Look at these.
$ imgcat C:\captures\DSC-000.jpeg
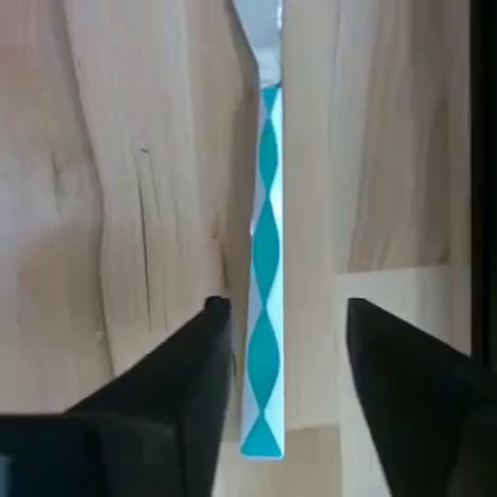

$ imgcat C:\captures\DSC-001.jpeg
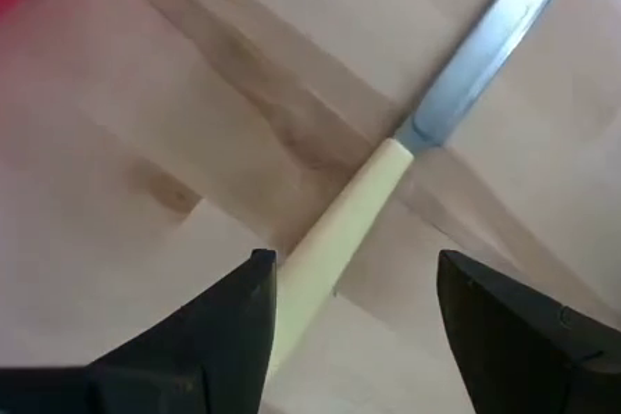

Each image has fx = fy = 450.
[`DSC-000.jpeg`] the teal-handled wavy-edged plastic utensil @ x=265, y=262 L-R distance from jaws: 0.8cm left
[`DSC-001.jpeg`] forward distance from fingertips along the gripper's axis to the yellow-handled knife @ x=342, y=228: 3.3cm
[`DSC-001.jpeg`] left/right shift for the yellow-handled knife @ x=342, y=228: 0.5cm left
